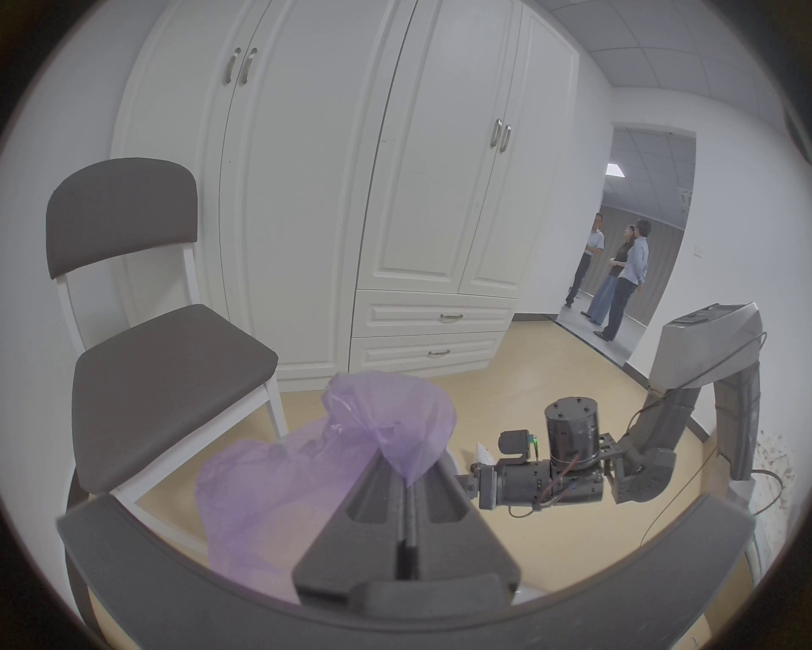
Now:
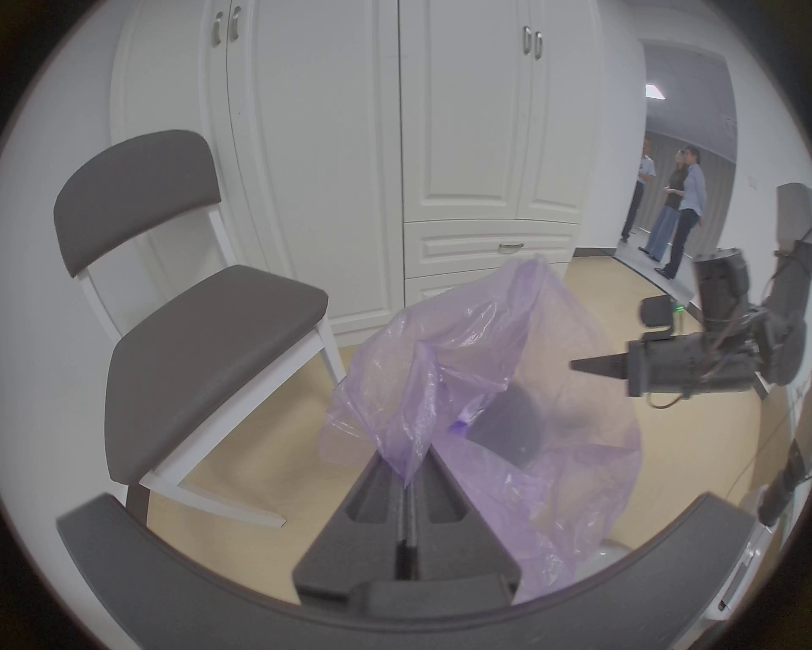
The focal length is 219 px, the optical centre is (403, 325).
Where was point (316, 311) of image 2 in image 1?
[267, 370]
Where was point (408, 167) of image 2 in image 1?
[367, 242]
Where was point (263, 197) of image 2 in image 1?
[235, 246]
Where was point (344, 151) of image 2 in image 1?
[314, 220]
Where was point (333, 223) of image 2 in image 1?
[294, 281]
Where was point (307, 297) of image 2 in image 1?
[260, 355]
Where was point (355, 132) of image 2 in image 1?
[326, 204]
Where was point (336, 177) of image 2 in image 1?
[303, 241]
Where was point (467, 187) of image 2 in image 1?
[416, 264]
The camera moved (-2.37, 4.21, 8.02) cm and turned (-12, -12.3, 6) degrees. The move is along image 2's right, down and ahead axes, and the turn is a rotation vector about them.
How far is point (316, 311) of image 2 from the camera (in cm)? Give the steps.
Match in image 1: (267, 370)
Lens distortion: too large to triangulate
Estimated depth ≈ 29.5 cm
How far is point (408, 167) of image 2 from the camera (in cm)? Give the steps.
Match in image 1: (367, 242)
Lens distortion: too large to triangulate
Estimated depth ≈ 48.7 cm
